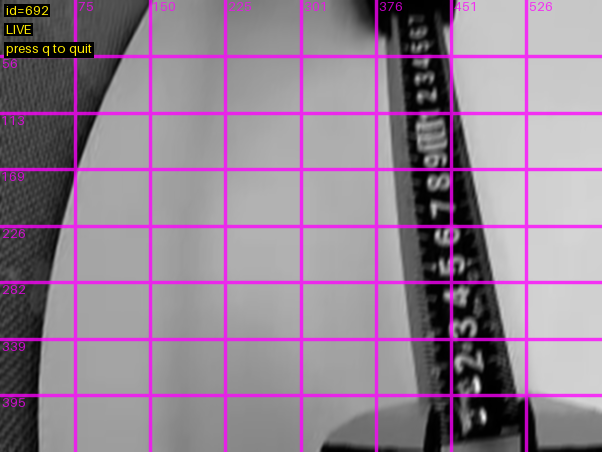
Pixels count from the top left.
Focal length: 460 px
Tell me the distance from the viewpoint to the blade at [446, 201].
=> 5.5 inches.
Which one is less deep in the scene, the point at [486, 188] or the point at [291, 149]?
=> The point at [486, 188].
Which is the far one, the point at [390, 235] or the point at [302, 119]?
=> The point at [302, 119].
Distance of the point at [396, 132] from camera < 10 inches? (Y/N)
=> Y.
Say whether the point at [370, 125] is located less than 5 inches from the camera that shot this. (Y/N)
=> N.
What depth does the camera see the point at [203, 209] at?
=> 7.6 inches.
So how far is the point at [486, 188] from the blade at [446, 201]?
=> 1.0 inches.
